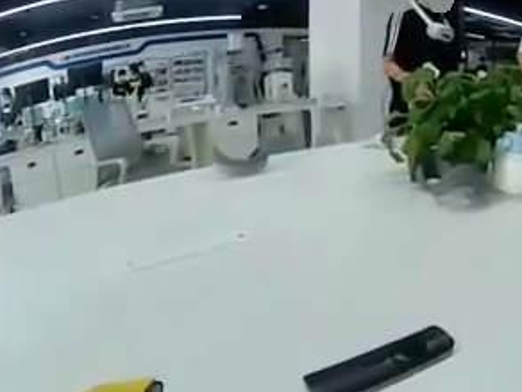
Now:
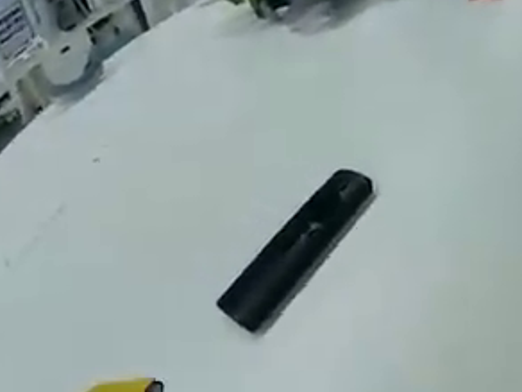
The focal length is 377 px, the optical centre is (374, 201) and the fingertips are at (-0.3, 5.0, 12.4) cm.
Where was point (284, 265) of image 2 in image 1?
[364, 374]
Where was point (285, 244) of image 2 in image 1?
[369, 361]
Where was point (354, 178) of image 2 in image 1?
[441, 335]
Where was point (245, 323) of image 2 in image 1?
out of view
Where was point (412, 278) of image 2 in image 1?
out of view
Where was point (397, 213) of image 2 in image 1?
[467, 369]
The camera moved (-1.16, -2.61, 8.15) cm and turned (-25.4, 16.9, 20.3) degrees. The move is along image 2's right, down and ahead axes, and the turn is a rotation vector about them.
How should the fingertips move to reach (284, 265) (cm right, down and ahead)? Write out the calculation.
Match in image 1: (364, 374)
Lens distortion: too large to triangulate
Estimated depth ≈ 25.9 cm
Right of the camera ≈ -6.4 cm
Down from the camera ≈ 4.5 cm
Offset = (right, down, depth) - fingertips = (-6.4, 4.5, 25.9) - (-0.3, 5.0, 12.4) = (-6.1, -0.5, 13.5) cm
Between the fingers? no
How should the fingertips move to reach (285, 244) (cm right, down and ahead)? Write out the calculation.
Match in image 1: (369, 361)
Lens distortion: too large to triangulate
Estimated depth ≈ 27.0 cm
Right of the camera ≈ -6.6 cm
Down from the camera ≈ 3.1 cm
Offset = (right, down, depth) - fingertips = (-6.6, 3.1, 27.0) - (-0.3, 5.0, 12.4) = (-6.3, -1.9, 14.6) cm
Between the fingers? no
